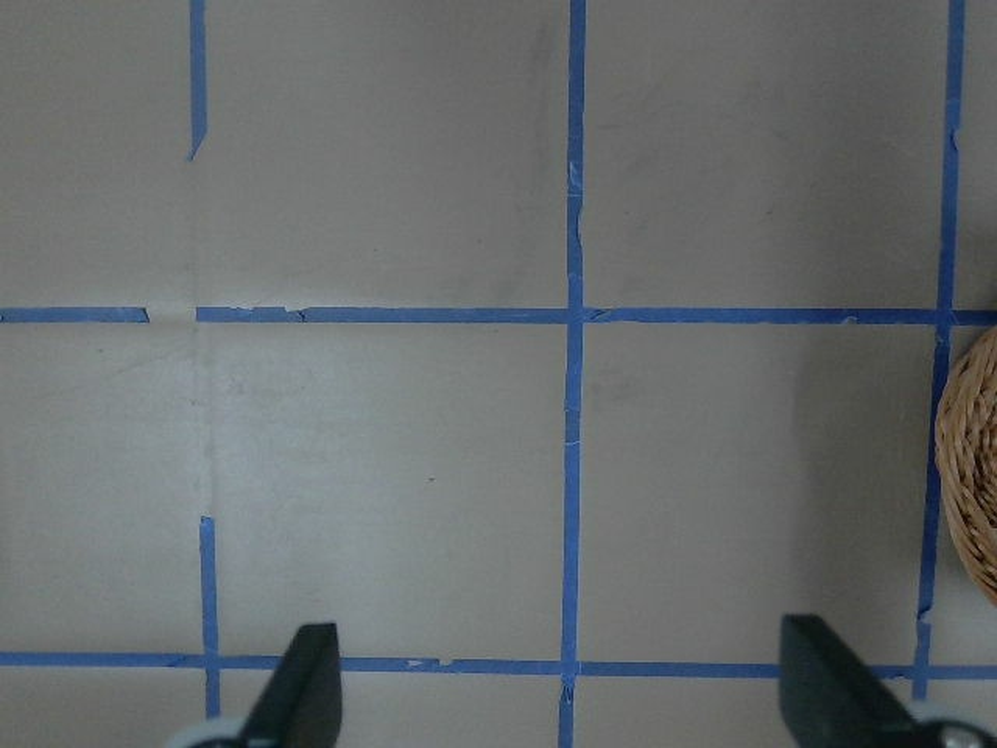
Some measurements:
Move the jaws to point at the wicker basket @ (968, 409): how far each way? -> 24.4 cm to the right, then 1.5 cm up
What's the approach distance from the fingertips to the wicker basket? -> 24.3 cm
